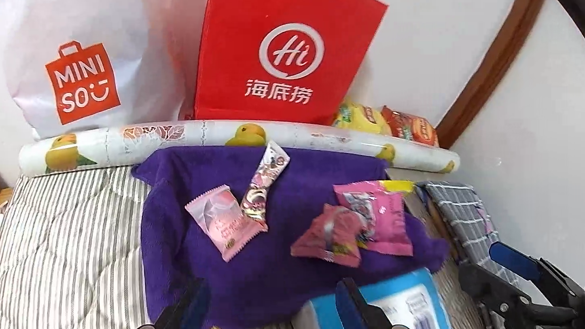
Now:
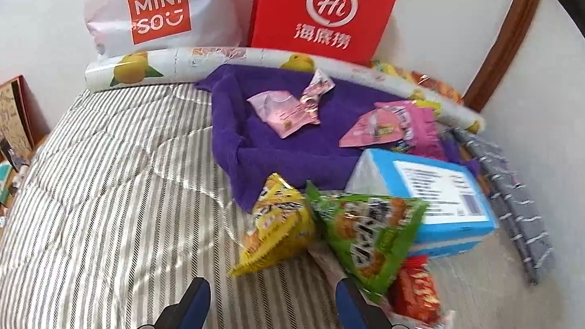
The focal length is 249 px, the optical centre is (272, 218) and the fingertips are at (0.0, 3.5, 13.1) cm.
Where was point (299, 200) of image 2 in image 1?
out of view
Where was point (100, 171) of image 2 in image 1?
[52, 306]
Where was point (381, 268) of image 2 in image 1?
out of view
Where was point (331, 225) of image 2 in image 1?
out of view
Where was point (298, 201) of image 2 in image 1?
out of view
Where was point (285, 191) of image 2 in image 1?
out of view
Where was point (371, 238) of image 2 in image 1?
out of view
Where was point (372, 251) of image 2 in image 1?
out of view
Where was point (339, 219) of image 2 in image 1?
out of view
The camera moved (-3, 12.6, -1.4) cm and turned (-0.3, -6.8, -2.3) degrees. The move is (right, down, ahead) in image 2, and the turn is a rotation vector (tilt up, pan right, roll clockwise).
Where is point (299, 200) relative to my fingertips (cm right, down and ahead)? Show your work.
In image 1: out of view, so can't triangulate
Depth by eye ≈ 16.4 cm
Right of the camera = (x − centre x) × depth ÷ focal length = (299 − 272) × 16.4 ÷ 249 = 1.8 cm
Down from the camera = (y − centre y) × depth ÷ focal length = (200 − 218) × 16.4 ÷ 249 = -1.2 cm
From the fingertips = (right, down, depth) − fingertips = (1.8, -1.2, 16.4) − (0.0, 3.5, 13.1) = (1.8, -4.7, 3.3) cm
Is that point where the fingertips would close? no
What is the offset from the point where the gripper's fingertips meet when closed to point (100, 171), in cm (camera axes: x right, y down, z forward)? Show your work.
In image 1: (52, 306)
Lens distortion: too large to triangulate
Depth by eye ≈ 20.3 cm
Right of the camera ≈ -17.3 cm
Down from the camera ≈ -4.7 cm
From the fingertips = (right, down, depth) − fingertips = (-17.3, -4.7, 20.3) − (0.0, 3.5, 13.1) = (-17.3, -8.2, 7.2) cm
Is that point where the fingertips would close? no
